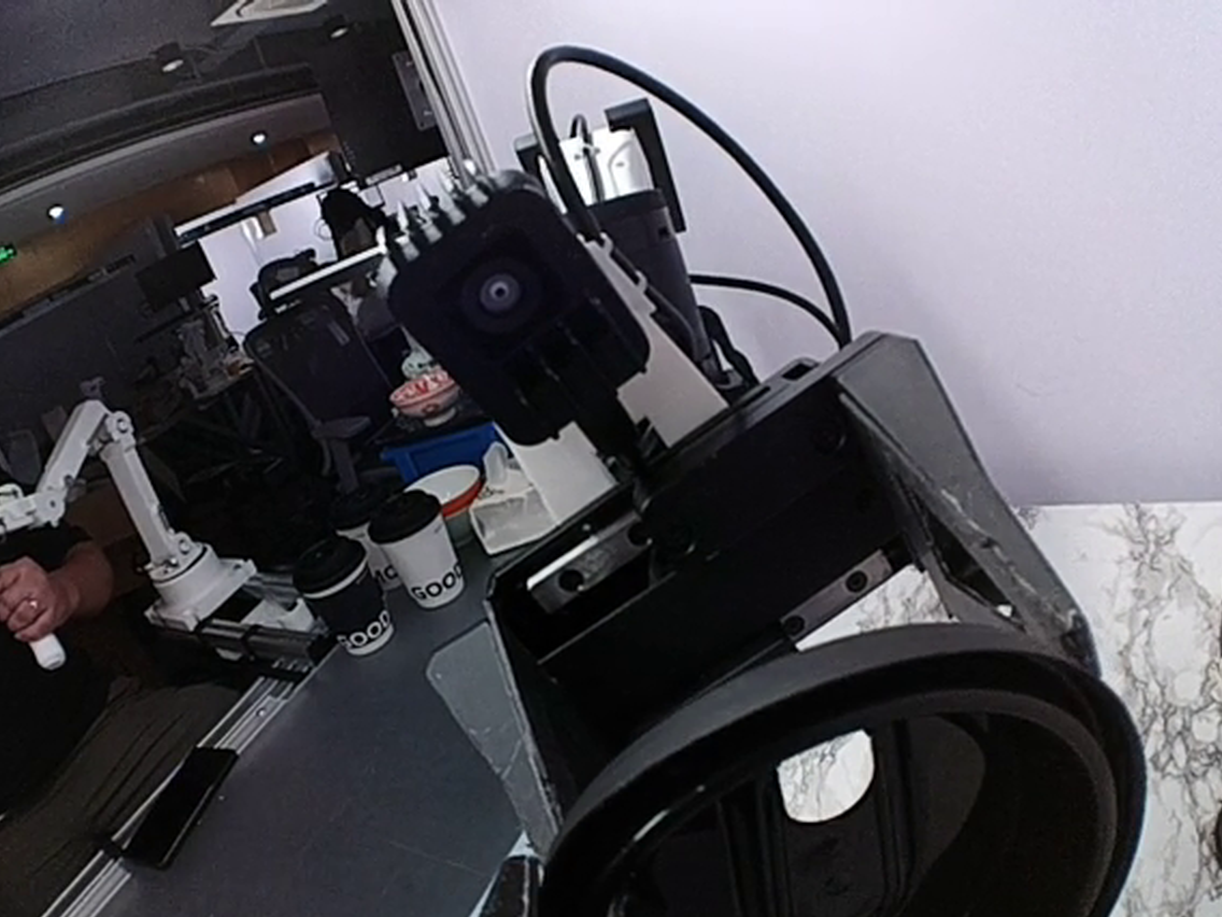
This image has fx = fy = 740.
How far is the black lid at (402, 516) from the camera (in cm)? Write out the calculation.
True size ≈ 8.6 cm
Endpoints: (369, 533), (436, 499)
Apparent size = √((436 - 369)² + (533 - 499)²) = 75 px
Distance = focal length · true size / apparent size = 740 · 8.6 / 75 = 84.9 cm
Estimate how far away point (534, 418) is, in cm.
15.1
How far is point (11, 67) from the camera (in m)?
2.820
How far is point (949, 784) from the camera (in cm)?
9.2
